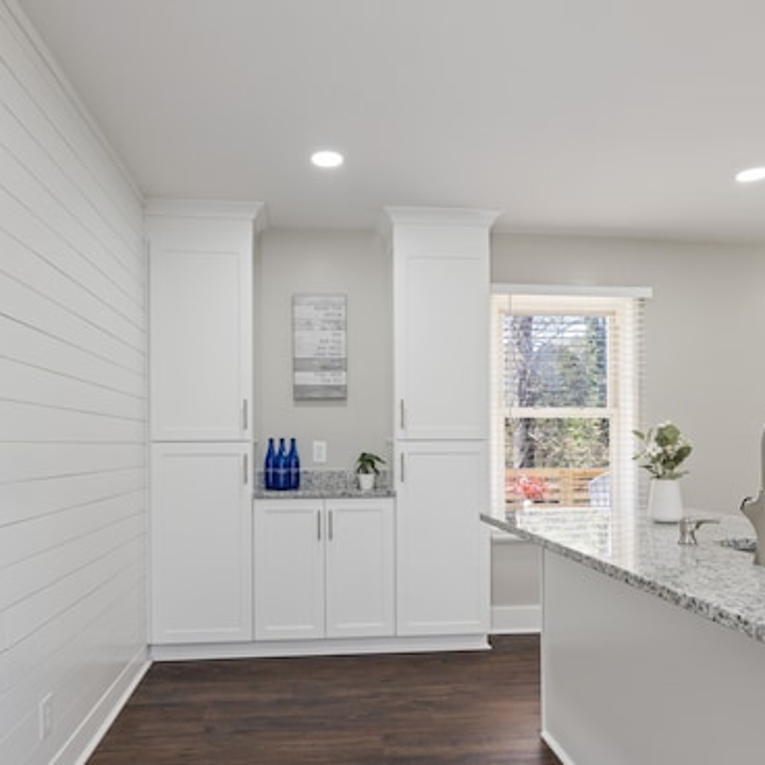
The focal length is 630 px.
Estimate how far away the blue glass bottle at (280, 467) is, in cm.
374.7
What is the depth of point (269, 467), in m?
3.76
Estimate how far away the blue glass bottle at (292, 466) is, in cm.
376.7
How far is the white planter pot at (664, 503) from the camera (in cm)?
215.0
